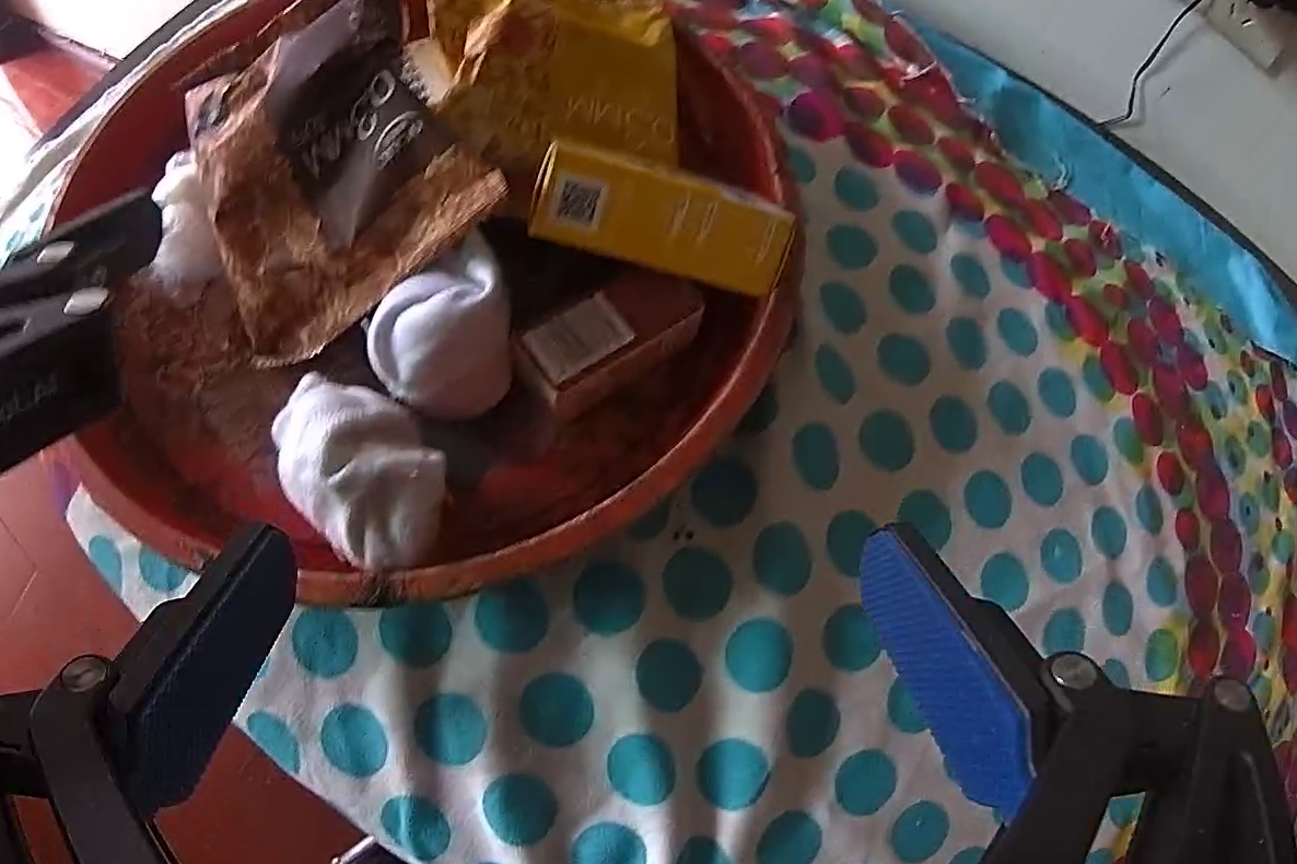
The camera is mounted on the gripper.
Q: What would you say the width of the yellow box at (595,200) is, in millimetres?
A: Approximately 33 mm.
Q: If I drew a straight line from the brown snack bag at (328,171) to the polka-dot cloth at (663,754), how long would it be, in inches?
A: Approximately 8.9 in.
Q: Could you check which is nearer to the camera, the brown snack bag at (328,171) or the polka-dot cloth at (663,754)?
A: The polka-dot cloth.
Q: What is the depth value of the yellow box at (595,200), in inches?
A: Approximately 8.3 in.
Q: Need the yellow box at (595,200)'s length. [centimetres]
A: Approximately 8.6 cm.
